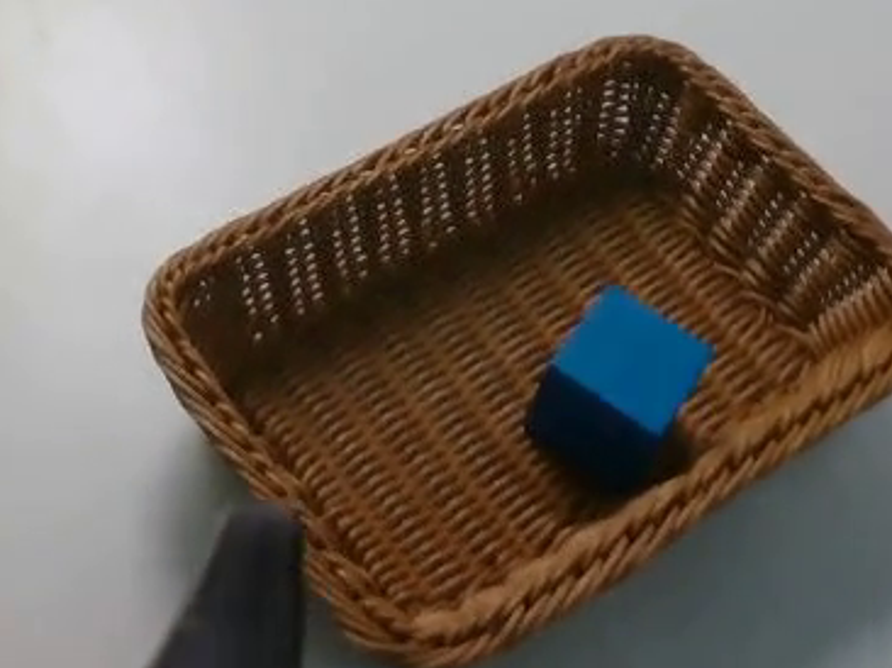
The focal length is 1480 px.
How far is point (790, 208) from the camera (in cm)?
65.9
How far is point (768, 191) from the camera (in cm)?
66.5
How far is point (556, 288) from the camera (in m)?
0.674
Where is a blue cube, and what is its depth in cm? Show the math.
Location: (620, 379)
Endpoints: (572, 467), (667, 314)
Apparent span = √((667 − 572)² + (467 − 314)²) = 180 px
True span ≈ 7.4 cm
Distance = focal length × true span / apparent span = 1480 × 7.4 / 180 = 60.8 cm
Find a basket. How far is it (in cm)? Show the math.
Location: (274, 313)
Endpoints: (414, 132), (685, 528)
Apparent span = √((685 − 414)² + (528 − 132)²) = 480 px
True span ≈ 20.2 cm
Distance = focal length × true span / apparent span = 1480 × 20.2 / 480 = 62.3 cm
